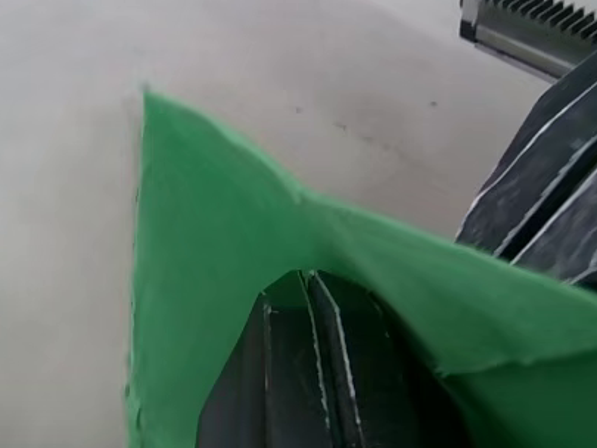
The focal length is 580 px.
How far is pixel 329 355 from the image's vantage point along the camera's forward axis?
6.7cm

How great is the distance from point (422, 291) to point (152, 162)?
6.6cm

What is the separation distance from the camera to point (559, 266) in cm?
7.1

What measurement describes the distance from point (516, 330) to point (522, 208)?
0.062 feet

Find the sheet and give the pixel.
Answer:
(233, 283)

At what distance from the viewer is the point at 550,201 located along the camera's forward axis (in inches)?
3.10

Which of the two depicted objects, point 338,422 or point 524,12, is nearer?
point 338,422

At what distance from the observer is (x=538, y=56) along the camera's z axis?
0.13 metres

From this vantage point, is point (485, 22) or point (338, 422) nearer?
point (338, 422)

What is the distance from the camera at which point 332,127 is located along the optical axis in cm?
16.1

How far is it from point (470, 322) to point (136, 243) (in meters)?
0.06

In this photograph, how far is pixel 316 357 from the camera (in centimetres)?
6.6

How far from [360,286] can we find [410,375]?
0.02 meters

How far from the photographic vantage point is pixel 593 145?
0.08 meters

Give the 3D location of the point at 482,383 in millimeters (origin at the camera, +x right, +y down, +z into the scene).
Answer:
(21, 19, 68)

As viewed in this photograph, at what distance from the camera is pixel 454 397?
0.223ft

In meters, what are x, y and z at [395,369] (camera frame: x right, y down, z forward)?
(0.011, 0.017, 0.066)
